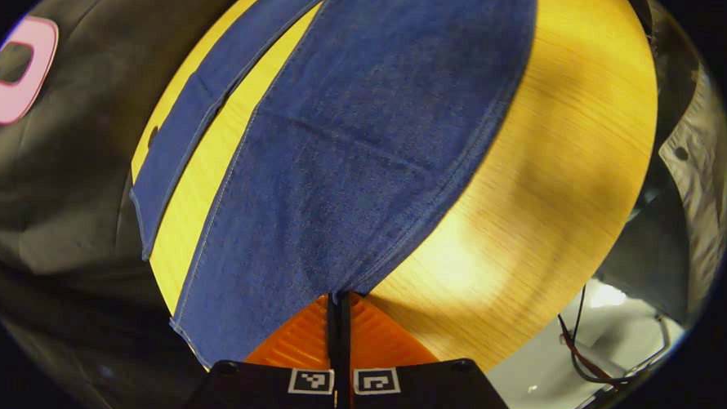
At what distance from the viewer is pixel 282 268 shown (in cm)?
17.3

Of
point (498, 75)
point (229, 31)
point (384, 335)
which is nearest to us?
point (384, 335)

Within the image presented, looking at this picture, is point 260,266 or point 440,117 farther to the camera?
point 260,266

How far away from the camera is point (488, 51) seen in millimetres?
125

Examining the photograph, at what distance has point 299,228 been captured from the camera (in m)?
0.171

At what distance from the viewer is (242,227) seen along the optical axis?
0.200 meters

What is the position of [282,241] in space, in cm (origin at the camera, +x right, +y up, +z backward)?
(-5.7, -3.0, -17.7)

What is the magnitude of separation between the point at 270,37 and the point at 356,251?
295 mm

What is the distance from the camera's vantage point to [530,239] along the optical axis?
109 mm

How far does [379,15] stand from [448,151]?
0.157 m

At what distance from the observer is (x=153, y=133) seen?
39.6 centimetres

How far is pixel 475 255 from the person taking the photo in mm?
121

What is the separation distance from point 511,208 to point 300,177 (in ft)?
0.444

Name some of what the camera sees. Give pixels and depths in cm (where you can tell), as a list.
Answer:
- black cloth wall [67,164]
- silver cover [700,164]
- wooden table [557,164]: 10.5 cm

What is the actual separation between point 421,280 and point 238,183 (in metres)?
0.174

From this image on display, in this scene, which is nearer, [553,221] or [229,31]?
[553,221]

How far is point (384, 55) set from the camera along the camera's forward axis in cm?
16.0

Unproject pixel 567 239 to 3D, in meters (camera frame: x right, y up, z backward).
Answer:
(0.101, -0.021, -0.099)
